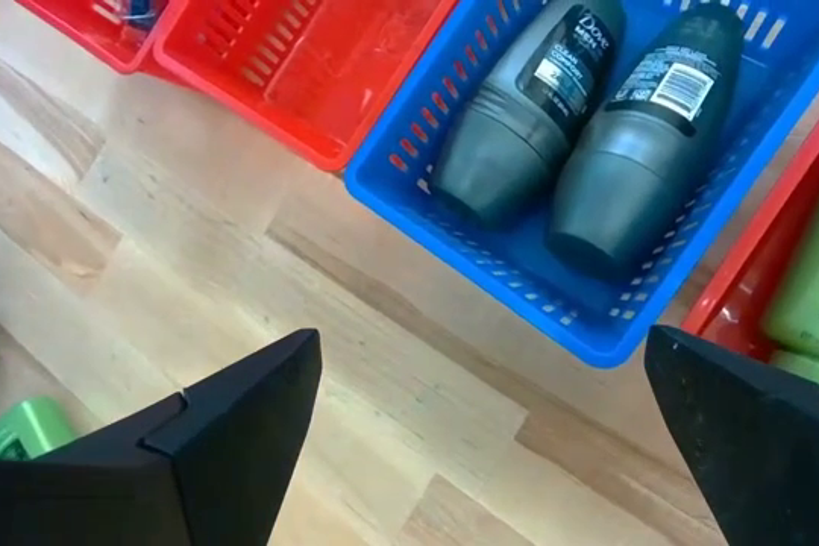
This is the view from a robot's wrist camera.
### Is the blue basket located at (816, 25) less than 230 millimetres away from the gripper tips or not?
yes

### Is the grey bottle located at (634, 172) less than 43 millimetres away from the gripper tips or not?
no

